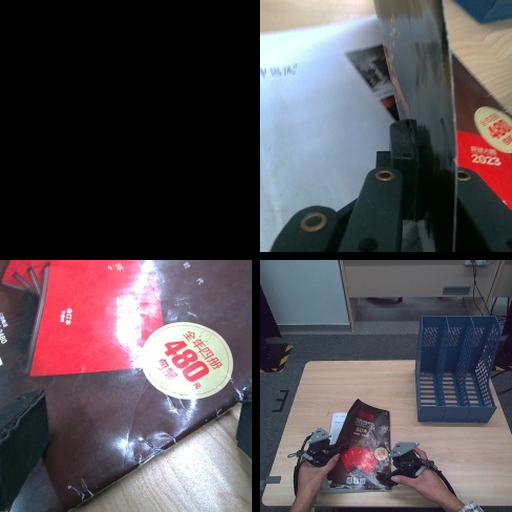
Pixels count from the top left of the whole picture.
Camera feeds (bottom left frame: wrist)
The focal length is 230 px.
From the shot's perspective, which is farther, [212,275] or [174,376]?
[212,275]

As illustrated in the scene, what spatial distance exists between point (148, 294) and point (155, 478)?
9.1 cm

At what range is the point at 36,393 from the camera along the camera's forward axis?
0.081 metres

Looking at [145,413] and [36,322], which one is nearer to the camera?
[145,413]

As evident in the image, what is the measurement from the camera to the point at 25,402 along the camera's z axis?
7.6 centimetres

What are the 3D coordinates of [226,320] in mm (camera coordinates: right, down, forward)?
(46, -30, 105)

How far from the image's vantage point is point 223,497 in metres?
0.088

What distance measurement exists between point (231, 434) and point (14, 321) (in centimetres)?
12.5

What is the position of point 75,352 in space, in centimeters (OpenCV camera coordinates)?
(-2.4, -1.6, 10.7)

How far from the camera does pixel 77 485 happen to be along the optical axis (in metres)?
0.080

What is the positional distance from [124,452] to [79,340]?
0.058 m

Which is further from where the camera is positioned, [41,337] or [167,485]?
[41,337]

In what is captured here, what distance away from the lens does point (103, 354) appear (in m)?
0.104

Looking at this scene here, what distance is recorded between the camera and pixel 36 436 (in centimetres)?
7.7

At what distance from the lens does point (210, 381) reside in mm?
92

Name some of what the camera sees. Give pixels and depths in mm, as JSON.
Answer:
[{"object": "magazine", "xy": [111, 323], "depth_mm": 114}]

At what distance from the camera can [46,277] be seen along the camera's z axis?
0.449ft
